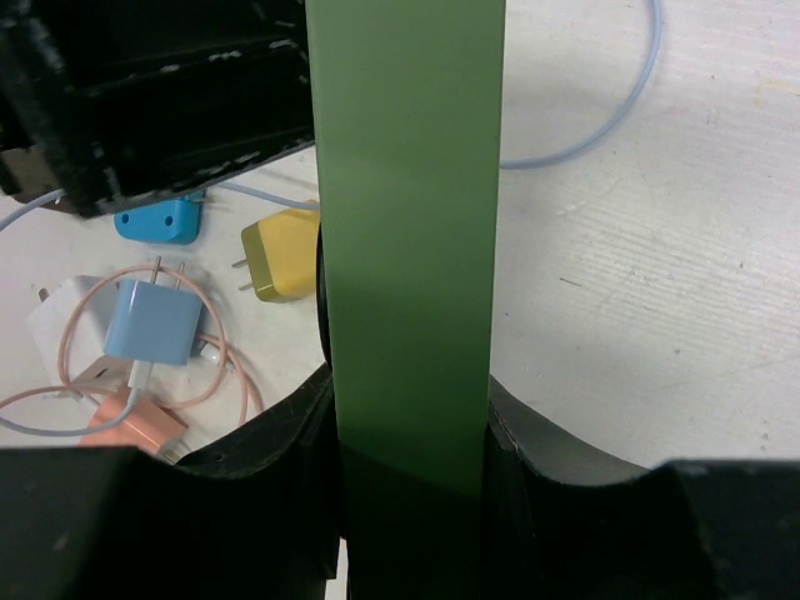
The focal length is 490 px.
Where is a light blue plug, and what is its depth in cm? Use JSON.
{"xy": [156, 318], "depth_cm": 26.4}
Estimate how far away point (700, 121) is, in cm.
20.3
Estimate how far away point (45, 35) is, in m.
0.08
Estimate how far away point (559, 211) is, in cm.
22.2
